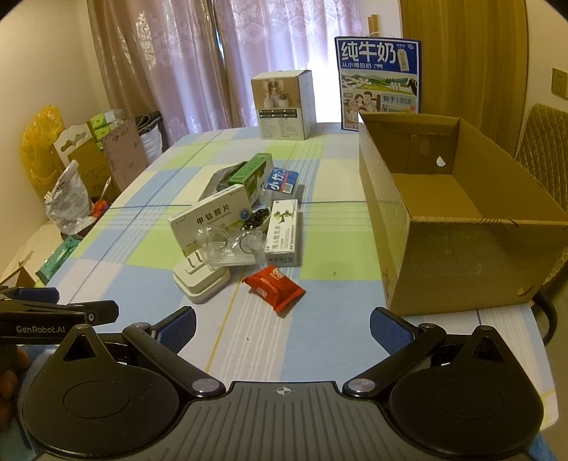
How long is the red snack packet at <273, 285>?
About 54mm.
the depth at the white charger plug at <202, 277>?
About 313mm.
Work out whether the blue pack at <282, 181> or the white-green medicine box at <209, 222> is the more distant one.
The blue pack.
Is the green box at <252, 174> or is the white product box at <284, 105> the farther one from the camera?
The white product box.
